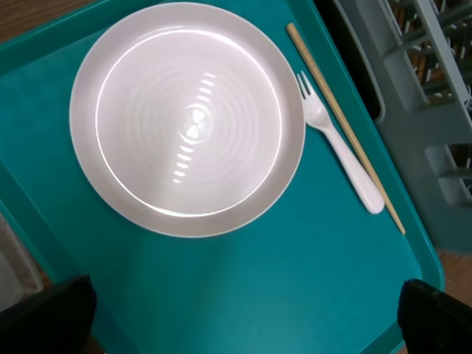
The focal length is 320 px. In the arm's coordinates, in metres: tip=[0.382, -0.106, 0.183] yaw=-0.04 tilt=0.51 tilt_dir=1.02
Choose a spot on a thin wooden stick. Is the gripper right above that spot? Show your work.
Thin wooden stick: at (296, 35)
Spot straight below the gripper: (188, 213)
Gap right in the image ≈ 0.096 m
Gap up in the image ≈ 0.161 m
Image right, in the arm's axes = (cos(yaw), sin(yaw)) = (cos(-0.04), sin(-0.04)) = (0.999, -0.040)
Image up, in the arm's axes = (-sin(yaw), cos(yaw)) = (0.040, 0.999)
Move = gap right × image right + gap up × image up = 0.096 × (0.999, -0.040) + 0.161 × (0.040, 0.999) = (0.102, 0.157) m
Goal = tip + move = (0.382, -0.106) + (0.102, 0.157) = (0.484, 0.051) m
Length of the move = √(0.102² + 0.157²) = 0.187 m
Lined up (within 0.02 m)? 0.187 ≥ 0.02, so no
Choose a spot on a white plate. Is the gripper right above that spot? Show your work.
White plate: at (186, 114)
Spot straight below the gripper: (188, 213)
Gap right in the image ≈ -0.002 m
Gap up in the image ≈ 0.084 m
Image right, in the arm's axes = (cos(yaw), sin(yaw)) = (cos(-0.04), sin(-0.04)) = (0.999, -0.040)
Image up, in the arm's axes = (-sin(yaw), cos(yaw)) = (0.040, 0.999)
Move = gap right × image right + gap up × image up = -0.002 × (0.999, -0.040) + 0.084 × (0.040, 0.999) = (0.001, 0.084) m
Goal = tip + move = (0.382, -0.106) + (0.001, 0.084) = (0.383, -0.022) m
Length of the move = √(0.001² + 0.084²) = 0.084 m
Lined up (within 0.02 m)? 0.084 ≥ 0.02, so no
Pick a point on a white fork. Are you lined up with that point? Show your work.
White fork: at (316, 112)
Spot straight below the gripper: (188, 213)
Gap right in the image ≈ 0.116 m
Gap up in the image ≈ 0.093 m
Image right, in the arm's axes = (cos(yaw), sin(yaw)) = (cos(-0.04), sin(-0.04)) = (0.999, -0.040)
Image up, in the arm's axes = (-sin(yaw), cos(yaw)) = (0.040, 0.999)
Move = gap right × image right + gap up × image up = 0.116 × (0.999, -0.040) + 0.093 × (0.040, 0.999) = (0.120, 0.088) m
Goal = tip + move = (0.382, -0.106) + (0.120, 0.088) = (0.502, -0.018) m
Length of the move = √(0.120² + 0.088²) = 0.149 m
Lined up (within 0.02 m)? 0.149 ≥ 0.02, so no
